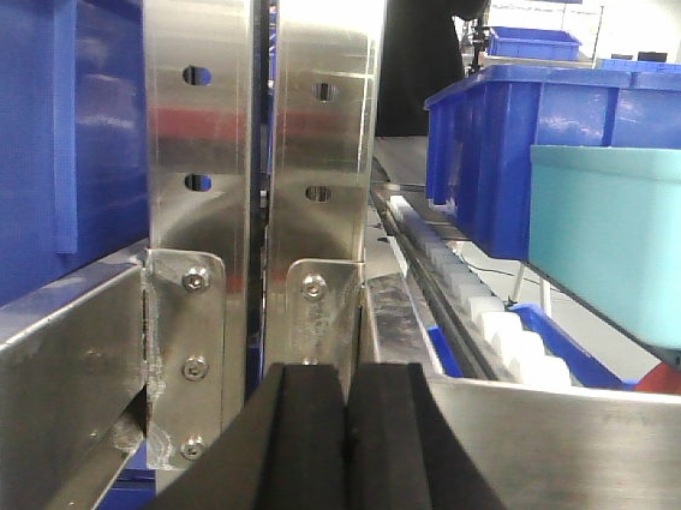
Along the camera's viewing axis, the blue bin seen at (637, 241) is 332 millimeters out.
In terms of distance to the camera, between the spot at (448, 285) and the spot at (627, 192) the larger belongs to the spot at (448, 285).
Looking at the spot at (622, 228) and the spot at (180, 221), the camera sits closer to the spot at (180, 221).
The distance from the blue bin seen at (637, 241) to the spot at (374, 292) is 162 millimeters.
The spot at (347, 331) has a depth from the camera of 325 millimeters.
